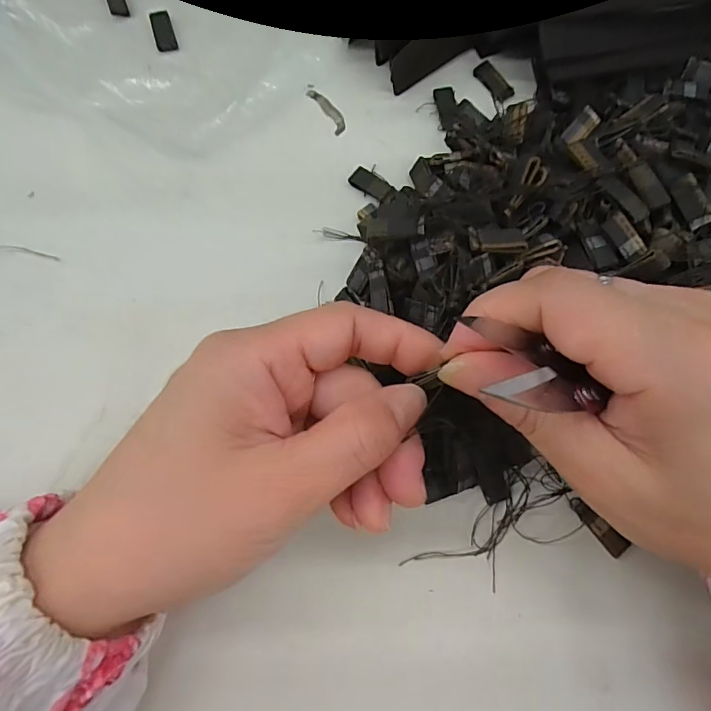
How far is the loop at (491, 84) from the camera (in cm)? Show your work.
Endpoints: (478, 64), (508, 99)
Real span ≈ 2.4 cm
Span in the image = √((508 - 478)² + (99 - 64)²) = 46 px
Focal length ≈ 470 px
Depth = focal length · real span / span in the image = 470 · 2.4 / 46 = 24.5 cm
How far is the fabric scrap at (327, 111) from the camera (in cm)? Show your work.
Endpoints: (311, 87), (343, 132)
Real span ≈ 2.8 cm
Span in the image = √((343 - 311)² + (132 - 87)²) = 55 px
Depth = focal length · real span / span in the image = 470 · 2.8 / 55 = 23.9 cm
